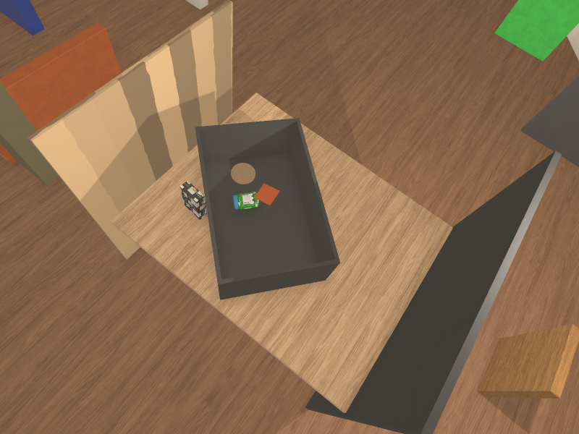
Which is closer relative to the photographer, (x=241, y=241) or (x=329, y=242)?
(x=329, y=242)

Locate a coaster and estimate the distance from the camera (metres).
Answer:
(243, 173), 1.563 metres

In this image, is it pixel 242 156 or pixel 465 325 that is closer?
pixel 465 325

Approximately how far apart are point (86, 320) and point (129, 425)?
560mm

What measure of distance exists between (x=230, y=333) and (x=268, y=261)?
766mm

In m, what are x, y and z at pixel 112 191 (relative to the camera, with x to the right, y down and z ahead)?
(-0.747, -0.108, 1.574)

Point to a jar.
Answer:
[245,200]

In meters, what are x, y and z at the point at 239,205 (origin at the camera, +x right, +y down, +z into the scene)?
(-0.193, -0.044, 1.453)

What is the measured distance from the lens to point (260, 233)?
146.6 cm

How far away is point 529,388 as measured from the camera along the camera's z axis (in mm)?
1691

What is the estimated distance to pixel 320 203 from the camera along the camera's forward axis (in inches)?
51.59

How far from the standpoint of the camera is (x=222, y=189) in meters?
1.523

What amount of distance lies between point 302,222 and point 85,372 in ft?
4.331

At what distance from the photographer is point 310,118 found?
268.7 cm

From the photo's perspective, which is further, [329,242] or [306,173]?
[306,173]

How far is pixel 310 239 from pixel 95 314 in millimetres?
1257

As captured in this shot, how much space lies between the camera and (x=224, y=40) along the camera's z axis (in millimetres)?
1577

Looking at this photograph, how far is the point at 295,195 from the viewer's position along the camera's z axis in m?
1.559

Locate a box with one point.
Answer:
[193, 200]

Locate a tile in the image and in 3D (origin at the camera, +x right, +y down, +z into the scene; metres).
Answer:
[266,194], at (-0.089, -0.089, 1.462)

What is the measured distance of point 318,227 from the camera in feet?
4.476
